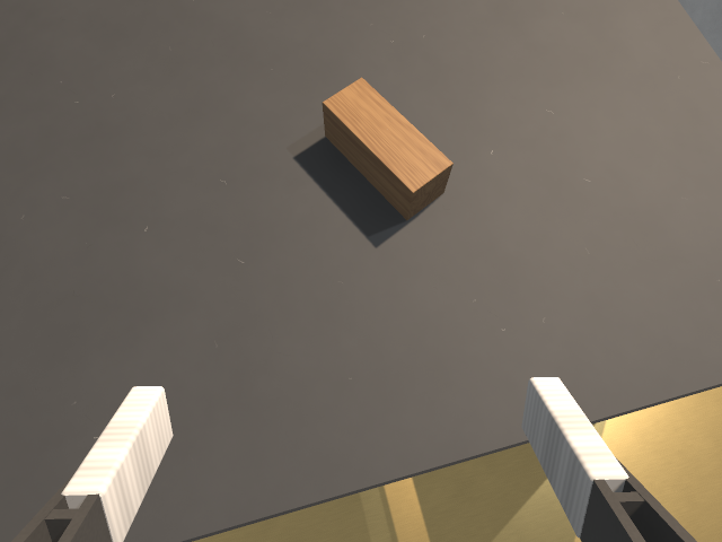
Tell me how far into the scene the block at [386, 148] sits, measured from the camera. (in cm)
38.9 cm
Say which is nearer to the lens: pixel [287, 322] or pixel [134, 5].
Pixel [287, 322]
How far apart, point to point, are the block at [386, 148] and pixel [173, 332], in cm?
22.1 cm
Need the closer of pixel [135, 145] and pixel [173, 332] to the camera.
Pixel [173, 332]
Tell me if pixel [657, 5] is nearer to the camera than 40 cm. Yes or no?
No
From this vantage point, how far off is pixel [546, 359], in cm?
37.1 cm
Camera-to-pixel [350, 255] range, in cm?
40.2 cm
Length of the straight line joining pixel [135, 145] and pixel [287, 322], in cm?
22.2 cm
